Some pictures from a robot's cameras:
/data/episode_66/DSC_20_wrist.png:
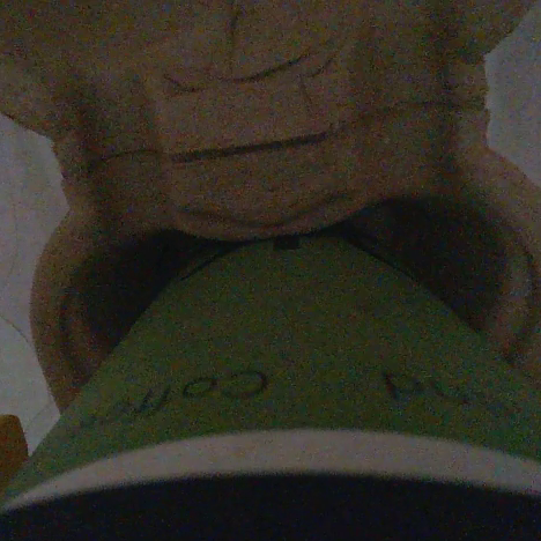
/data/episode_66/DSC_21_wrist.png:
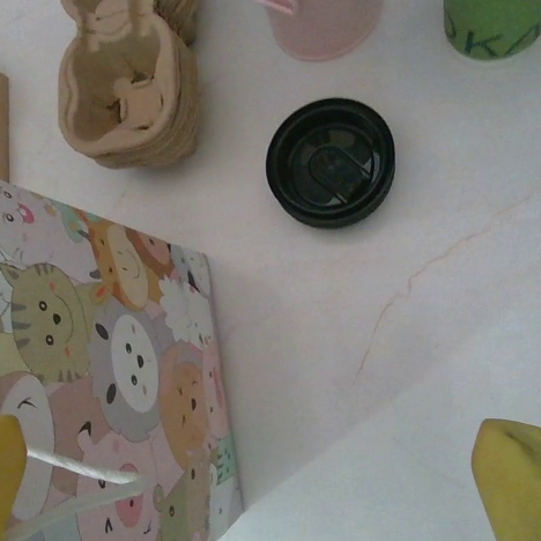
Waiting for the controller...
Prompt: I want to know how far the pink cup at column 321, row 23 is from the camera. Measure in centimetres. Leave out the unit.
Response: 32.8

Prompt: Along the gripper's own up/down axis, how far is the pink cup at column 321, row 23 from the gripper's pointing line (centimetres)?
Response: 9.0 up

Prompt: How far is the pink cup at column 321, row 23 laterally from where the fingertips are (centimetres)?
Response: 5.2 to the right

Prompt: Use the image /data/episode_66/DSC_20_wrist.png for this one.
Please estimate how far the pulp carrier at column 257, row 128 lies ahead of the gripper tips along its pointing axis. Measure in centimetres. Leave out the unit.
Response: 1.4

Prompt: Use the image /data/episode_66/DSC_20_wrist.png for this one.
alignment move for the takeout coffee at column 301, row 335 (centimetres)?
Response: 0.7 to the right, 3.8 up

